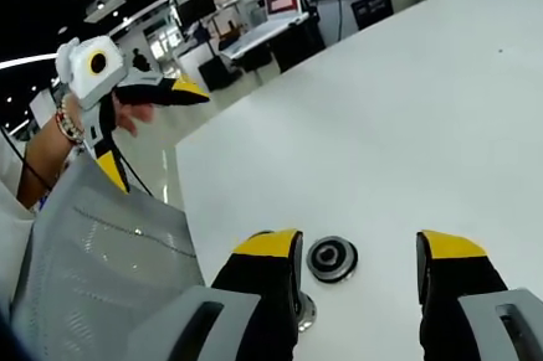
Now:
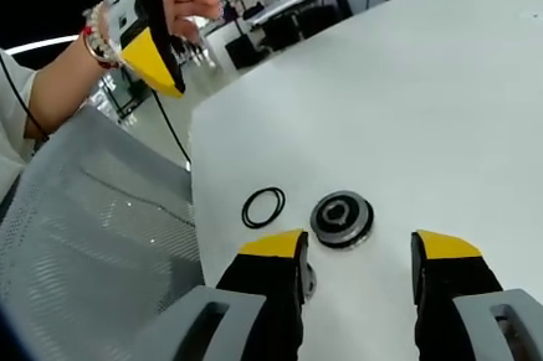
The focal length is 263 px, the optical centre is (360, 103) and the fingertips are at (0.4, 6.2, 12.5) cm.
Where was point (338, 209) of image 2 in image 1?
[329, 252]
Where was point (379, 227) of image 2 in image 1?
[366, 263]
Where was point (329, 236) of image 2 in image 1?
[323, 274]
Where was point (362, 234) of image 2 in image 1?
[350, 270]
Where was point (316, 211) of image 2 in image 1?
[310, 253]
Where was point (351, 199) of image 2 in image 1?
[338, 243]
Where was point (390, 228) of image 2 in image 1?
[378, 261]
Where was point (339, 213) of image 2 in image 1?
[330, 256]
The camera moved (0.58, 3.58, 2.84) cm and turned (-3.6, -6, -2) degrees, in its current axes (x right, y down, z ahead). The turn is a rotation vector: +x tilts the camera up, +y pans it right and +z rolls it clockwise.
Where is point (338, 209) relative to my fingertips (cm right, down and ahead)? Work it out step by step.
Same point in image 1: (329, 252)
Lens distortion: too large to triangulate
Depth by eye ≈ 16.9 cm
Right of the camera ≈ -1.5 cm
Down from the camera ≈ 7.2 cm
Offset = (right, down, depth) - fingertips = (-1.5, 7.2, 16.9) - (0.4, 6.2, 12.5) = (-1.9, 1.0, 4.4) cm
Between the fingers? no
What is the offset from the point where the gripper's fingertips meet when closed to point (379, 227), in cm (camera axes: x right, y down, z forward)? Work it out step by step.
Same point in image 1: (366, 263)
Lens distortion: too large to triangulate
Depth by eye ≈ 16.8 cm
Right of the camera ≈ 1.3 cm
Down from the camera ≈ 8.6 cm
Offset = (right, down, depth) - fingertips = (1.3, 8.6, 16.8) - (0.4, 6.2, 12.5) = (0.9, 2.4, 4.3) cm
Between the fingers? no
